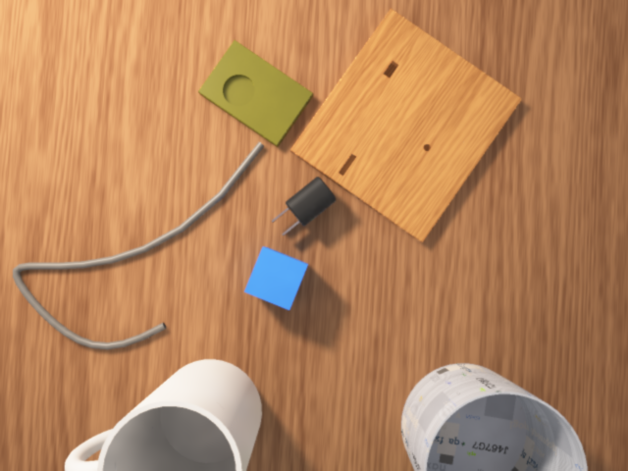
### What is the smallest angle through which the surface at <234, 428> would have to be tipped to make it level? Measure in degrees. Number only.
90

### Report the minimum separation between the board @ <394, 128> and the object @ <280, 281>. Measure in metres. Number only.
0.064

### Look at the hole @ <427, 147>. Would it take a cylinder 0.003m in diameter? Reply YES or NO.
YES

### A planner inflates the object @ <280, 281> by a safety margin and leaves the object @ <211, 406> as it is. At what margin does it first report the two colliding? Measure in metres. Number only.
0.059

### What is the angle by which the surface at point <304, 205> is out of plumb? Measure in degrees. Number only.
89

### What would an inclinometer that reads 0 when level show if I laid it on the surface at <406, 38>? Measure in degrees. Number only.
0

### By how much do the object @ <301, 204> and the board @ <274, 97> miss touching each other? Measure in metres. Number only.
0.039

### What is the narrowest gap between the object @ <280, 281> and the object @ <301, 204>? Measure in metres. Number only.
0.013

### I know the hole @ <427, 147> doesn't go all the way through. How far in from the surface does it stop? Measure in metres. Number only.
0.004

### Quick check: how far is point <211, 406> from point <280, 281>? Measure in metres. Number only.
0.100

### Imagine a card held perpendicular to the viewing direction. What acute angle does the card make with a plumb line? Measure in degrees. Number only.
88

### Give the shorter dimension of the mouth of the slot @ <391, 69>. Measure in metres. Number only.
0.006

